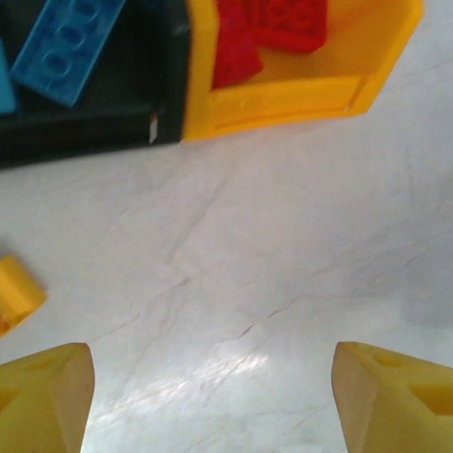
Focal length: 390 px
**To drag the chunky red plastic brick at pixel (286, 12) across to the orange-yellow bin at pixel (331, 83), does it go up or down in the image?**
down

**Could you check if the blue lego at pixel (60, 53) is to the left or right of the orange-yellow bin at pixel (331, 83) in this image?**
left

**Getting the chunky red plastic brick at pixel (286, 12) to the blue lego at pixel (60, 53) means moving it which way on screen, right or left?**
left

